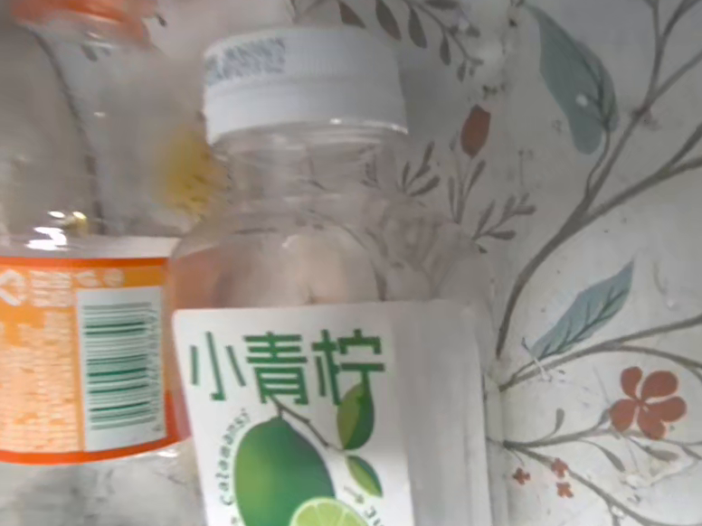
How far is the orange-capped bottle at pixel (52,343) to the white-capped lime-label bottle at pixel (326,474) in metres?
0.063m
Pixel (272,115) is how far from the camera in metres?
0.119m
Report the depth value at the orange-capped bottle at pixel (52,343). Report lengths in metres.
0.138m
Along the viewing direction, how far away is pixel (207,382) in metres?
0.131m
